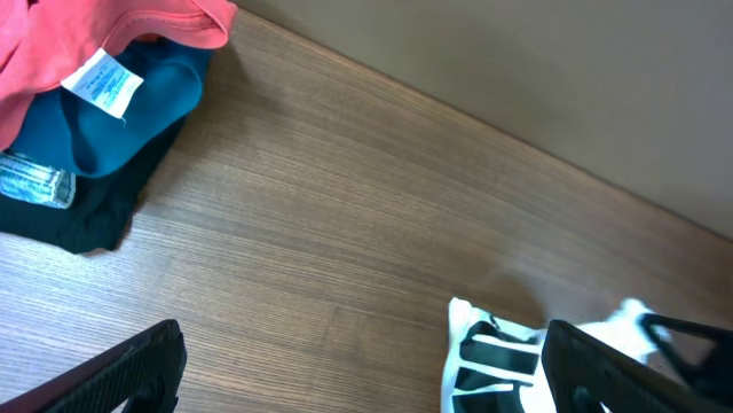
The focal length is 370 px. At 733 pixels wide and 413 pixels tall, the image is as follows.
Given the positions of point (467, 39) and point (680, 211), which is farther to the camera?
point (680, 211)

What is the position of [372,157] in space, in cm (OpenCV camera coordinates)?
(0.6, -5.8, 43.6)

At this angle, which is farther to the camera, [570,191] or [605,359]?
[570,191]

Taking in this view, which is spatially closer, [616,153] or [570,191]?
[616,153]

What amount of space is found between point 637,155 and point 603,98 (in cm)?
13.4

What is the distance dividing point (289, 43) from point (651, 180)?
1.725ft

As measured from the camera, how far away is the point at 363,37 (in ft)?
1.35

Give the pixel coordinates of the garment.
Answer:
(493, 361)

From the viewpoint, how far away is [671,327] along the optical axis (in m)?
0.36

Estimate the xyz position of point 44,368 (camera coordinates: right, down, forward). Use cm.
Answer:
(-26.2, 13.1, 29.9)

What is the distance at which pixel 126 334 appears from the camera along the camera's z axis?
0.32 meters

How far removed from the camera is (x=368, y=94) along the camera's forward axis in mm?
451

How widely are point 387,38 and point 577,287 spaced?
40.2 cm

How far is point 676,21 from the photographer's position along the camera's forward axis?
29.8cm

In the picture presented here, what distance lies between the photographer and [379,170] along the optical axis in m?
0.44

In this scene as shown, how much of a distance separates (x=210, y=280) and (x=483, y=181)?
0.34 metres

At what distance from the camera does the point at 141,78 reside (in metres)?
0.27

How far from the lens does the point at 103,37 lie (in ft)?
0.77
